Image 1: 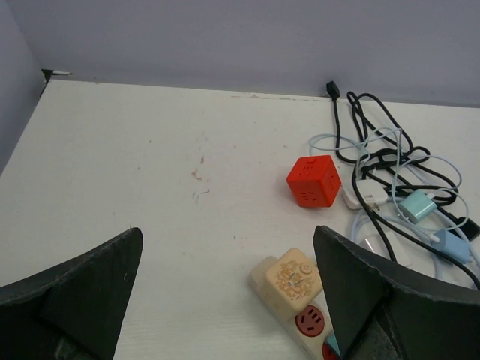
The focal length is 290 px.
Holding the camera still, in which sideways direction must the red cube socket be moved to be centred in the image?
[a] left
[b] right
a
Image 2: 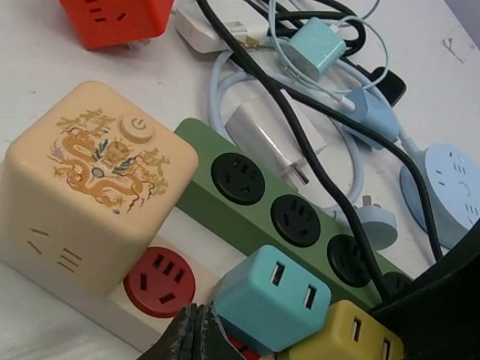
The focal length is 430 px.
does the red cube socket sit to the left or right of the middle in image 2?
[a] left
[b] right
a
